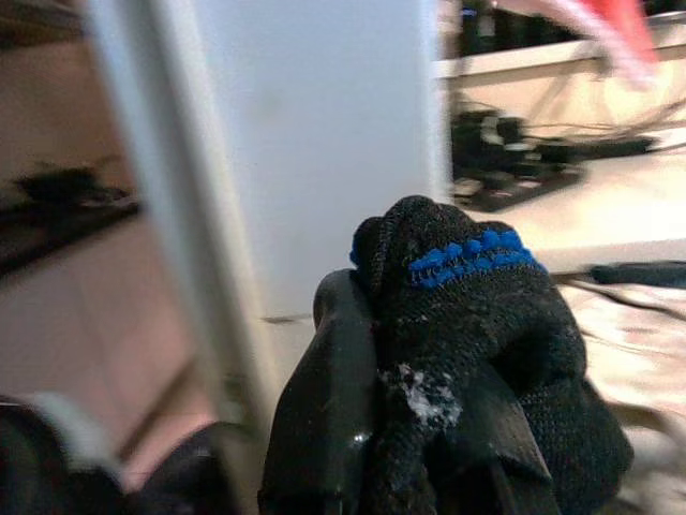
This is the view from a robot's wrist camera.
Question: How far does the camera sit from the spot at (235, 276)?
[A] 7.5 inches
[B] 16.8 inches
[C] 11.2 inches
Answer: [C] 11.2 inches

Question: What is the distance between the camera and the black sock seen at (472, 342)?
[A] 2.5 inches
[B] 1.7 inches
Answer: [A] 2.5 inches

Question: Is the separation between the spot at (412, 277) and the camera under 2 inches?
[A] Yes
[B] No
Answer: [B] No

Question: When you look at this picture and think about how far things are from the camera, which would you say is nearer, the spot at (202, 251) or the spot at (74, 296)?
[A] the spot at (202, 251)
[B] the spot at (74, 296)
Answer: [A] the spot at (202, 251)

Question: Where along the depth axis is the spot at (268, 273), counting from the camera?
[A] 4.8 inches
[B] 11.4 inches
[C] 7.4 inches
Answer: [B] 11.4 inches

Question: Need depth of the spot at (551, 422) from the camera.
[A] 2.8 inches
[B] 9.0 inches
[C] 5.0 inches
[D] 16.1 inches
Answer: [A] 2.8 inches

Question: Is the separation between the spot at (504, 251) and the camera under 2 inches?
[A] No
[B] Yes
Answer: [A] No

